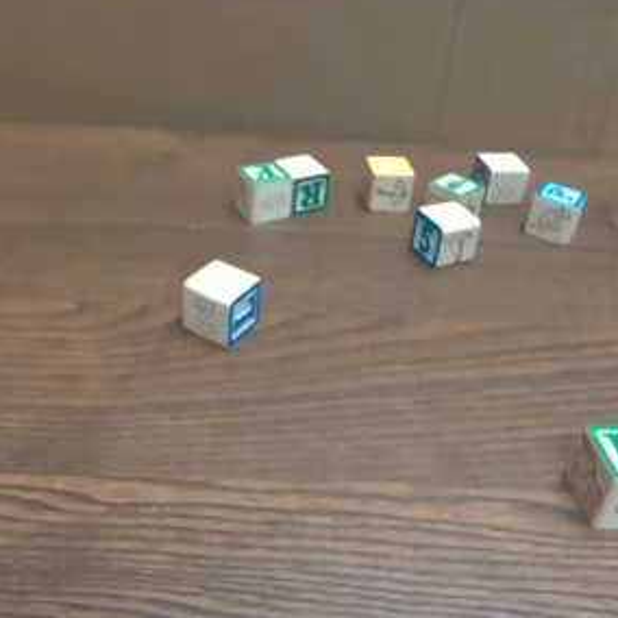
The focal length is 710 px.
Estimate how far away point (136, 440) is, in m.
0.314
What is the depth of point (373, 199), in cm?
51.2
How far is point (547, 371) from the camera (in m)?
0.373
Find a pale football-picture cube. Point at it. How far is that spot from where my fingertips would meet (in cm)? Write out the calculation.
Where the fingertips would meet: pixel (269, 478), depth ≈ 9.5 cm
Pale football-picture cube: pixel (223, 290), depth ≈ 36.7 cm
Forward = object depth − fingertip depth = 36.7 − 9.5 = 27.2 cm
Right of the fingertips ≈ -2.7 cm
Down from the fingertips ≈ -0.2 cm
Straight-line distance = √(forward² + right² + down²) = √(27.2² + (-2.7)² + (-0.2)²) = 27.3 cm
